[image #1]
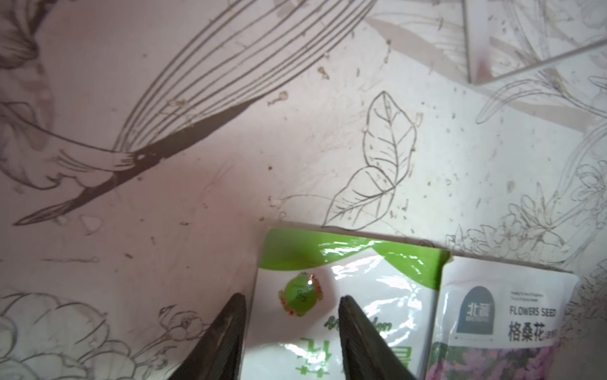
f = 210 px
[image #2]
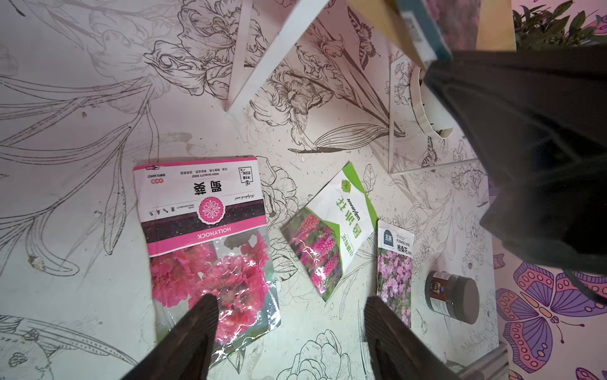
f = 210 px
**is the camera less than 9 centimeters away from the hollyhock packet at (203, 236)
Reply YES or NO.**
NO.

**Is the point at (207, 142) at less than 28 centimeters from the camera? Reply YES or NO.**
YES.

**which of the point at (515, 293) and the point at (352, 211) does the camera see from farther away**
The point at (515, 293) lies farther out.

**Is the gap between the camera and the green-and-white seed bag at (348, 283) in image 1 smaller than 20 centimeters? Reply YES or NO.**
YES.

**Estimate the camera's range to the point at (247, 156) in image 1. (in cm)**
8.9 centimeters or so.

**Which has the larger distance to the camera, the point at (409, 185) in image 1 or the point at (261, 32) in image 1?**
My answer is the point at (409, 185) in image 1.

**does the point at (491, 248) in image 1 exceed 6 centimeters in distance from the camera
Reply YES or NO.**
YES.

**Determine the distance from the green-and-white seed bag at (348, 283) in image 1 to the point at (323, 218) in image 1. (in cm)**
I'd say 3.2 centimeters.

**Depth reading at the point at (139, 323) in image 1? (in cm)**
The camera is 8.7 centimeters from the point at (139, 323) in image 1.

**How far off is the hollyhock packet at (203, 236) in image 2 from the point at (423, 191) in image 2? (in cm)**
Looks like 41.7 centimeters.

